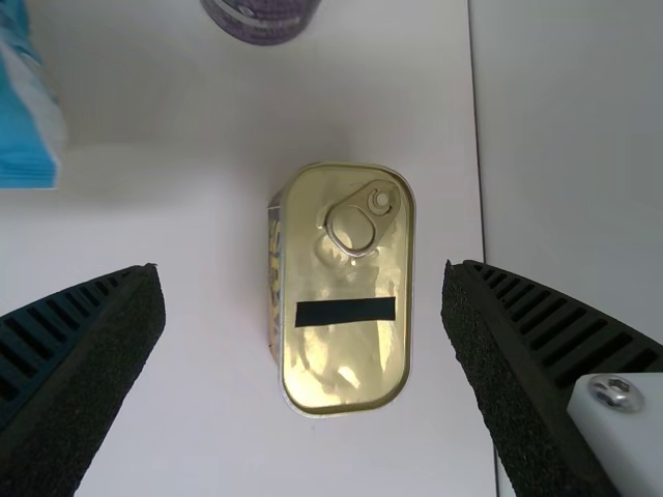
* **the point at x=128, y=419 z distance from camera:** 18.4 centimetres.
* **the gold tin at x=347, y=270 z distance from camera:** 14.9 centimetres.
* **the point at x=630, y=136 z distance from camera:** 15.3 centimetres.
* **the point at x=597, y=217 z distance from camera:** 17.0 centimetres.
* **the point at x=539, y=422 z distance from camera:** 6.3 centimetres.
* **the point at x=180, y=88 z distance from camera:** 18.4 centimetres.
